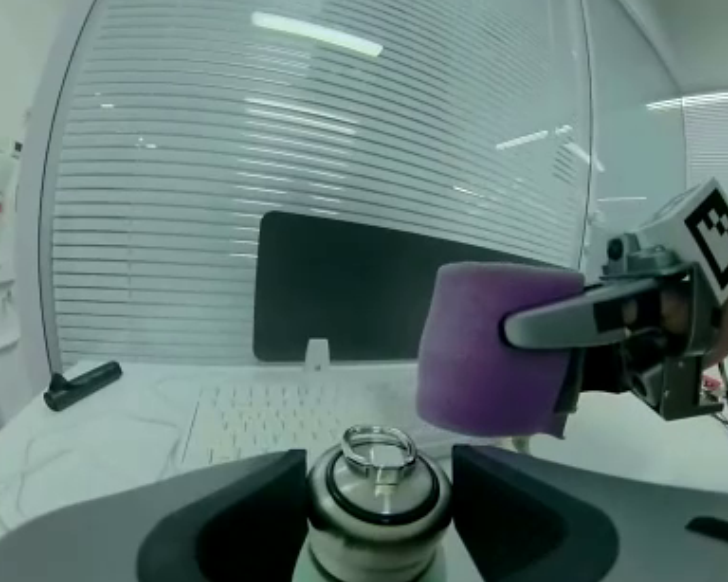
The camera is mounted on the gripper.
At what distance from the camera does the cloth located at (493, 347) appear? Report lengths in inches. 7.1 inches
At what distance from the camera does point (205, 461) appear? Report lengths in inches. 8.6 inches
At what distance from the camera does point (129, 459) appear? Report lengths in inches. 8.2 inches
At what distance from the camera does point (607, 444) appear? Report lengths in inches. 11.6 inches
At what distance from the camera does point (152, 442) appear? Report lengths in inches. 9.5 inches
